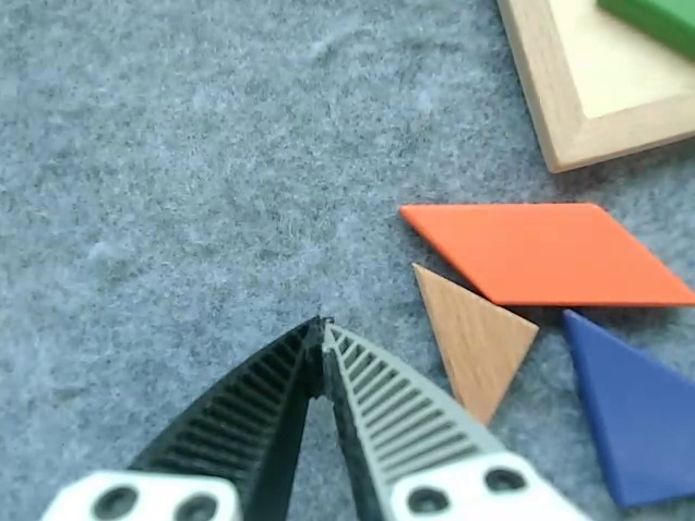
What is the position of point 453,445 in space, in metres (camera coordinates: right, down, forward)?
(0.018, 0.031, 0.083)

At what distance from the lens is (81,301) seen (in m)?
0.14

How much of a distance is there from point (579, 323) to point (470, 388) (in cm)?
3.0

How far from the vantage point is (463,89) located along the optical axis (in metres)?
0.13

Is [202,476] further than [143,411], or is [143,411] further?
[143,411]

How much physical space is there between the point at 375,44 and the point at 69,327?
119mm

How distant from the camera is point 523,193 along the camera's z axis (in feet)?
0.43

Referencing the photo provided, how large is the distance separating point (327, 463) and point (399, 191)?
76mm

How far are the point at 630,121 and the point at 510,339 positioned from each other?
60 mm

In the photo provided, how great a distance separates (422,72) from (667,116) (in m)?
0.06

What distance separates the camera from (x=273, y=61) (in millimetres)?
141

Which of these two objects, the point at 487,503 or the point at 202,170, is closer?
the point at 487,503

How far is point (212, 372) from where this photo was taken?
0.449ft

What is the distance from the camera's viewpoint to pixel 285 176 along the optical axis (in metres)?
0.14

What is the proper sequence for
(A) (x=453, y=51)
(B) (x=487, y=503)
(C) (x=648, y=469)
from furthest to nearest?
(A) (x=453, y=51), (C) (x=648, y=469), (B) (x=487, y=503)

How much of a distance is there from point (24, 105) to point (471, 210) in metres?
0.14

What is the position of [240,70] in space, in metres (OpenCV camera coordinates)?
(-0.031, -0.055, 0.142)

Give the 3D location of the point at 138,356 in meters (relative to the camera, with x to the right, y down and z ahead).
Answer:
(-0.059, 0.027, 0.140)

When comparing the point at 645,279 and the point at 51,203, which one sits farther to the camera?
the point at 51,203

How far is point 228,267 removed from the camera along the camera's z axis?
138mm

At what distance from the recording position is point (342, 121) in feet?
0.45

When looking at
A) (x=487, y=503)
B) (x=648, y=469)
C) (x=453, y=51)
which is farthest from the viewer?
(x=453, y=51)

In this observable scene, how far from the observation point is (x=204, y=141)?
5.59 inches
